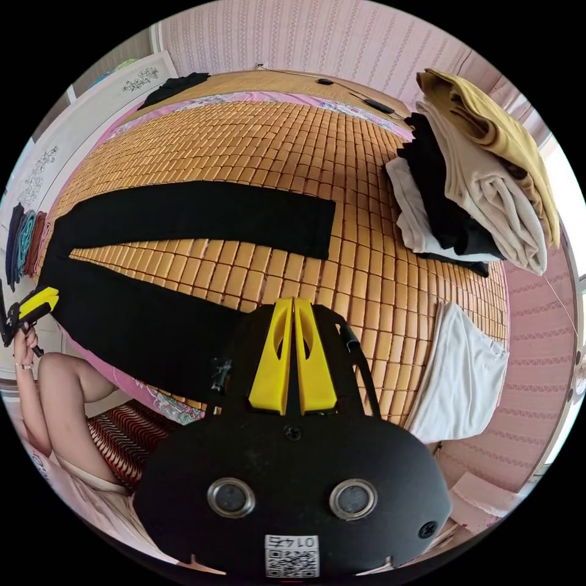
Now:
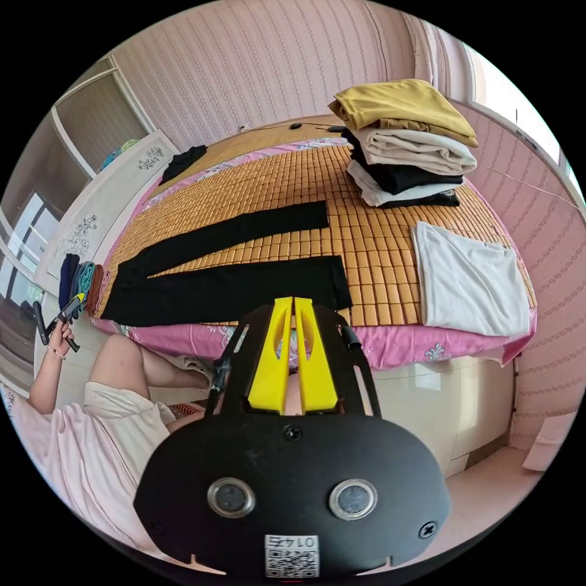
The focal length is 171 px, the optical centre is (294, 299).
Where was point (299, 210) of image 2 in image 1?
[296, 206]
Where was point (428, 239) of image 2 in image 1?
[452, 333]
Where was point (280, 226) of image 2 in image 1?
[255, 231]
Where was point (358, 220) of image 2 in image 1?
[382, 265]
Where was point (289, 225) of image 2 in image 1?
[272, 233]
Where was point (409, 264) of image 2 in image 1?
[419, 362]
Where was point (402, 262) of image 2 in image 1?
[413, 360]
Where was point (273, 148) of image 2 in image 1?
[287, 95]
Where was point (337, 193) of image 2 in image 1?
[363, 198]
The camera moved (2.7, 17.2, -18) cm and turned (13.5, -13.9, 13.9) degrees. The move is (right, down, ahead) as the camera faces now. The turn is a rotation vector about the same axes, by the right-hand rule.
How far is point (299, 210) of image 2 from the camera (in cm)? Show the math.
Same point in image 1: (296, 206)
Lens distortion: too large to triangulate
Depth by eye ≈ 47.5 cm
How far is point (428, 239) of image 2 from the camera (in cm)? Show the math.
Same point in image 1: (452, 333)
Lens distortion: too large to triangulate
Depth by eye ≈ 32.4 cm
